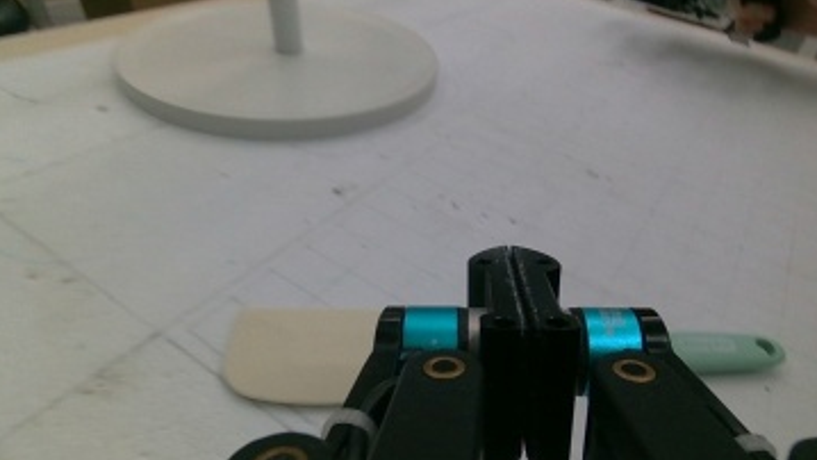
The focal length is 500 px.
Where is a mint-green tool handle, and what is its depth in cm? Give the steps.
Pixel: (715, 351)
Opposite edges: (728, 335), (728, 372)
Size in pixels = 372 - 335 = 37 px
True size: about 1.4 cm
Distance = focal length * true size / size in pixels = 500 * 1.4 / 37 = 18.9 cm
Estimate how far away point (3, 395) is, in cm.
15.0
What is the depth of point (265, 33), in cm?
35.7
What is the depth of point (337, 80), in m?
0.31
